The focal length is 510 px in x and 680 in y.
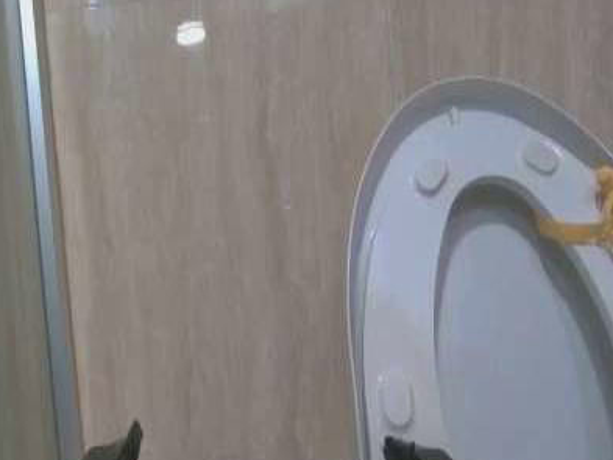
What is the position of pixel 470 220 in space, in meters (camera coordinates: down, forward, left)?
(-0.007, 0.638, -0.192)

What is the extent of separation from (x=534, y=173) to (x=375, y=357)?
25.3 cm

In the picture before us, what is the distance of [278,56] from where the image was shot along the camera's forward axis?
2.847ft

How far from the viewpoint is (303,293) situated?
0.854m

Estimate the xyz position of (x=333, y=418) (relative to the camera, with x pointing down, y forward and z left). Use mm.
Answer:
(238, 846, -41)

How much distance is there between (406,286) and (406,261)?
22 mm

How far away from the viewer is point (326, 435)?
841 millimetres

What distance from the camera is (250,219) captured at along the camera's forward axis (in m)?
0.848

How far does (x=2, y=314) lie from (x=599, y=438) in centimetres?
75.1

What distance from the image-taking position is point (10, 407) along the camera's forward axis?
0.640 meters

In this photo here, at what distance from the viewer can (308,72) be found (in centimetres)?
87.5

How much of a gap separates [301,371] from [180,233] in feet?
0.876

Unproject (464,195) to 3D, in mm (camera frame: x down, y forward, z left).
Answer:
(-28, 629, -181)

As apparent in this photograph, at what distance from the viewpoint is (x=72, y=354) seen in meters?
0.779

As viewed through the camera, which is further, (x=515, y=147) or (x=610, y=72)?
(x=610, y=72)

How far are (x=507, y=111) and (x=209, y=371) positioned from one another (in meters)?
0.516

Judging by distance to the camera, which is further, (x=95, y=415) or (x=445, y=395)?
(x=95, y=415)

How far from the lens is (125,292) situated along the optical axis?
810 millimetres

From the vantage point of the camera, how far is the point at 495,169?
0.630 m

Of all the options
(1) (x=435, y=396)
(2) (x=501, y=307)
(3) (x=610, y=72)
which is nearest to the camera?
(1) (x=435, y=396)

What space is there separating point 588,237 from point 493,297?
0.107 meters

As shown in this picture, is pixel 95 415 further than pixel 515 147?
Yes

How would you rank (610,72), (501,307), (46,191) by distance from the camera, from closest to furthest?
(501,307)
(46,191)
(610,72)
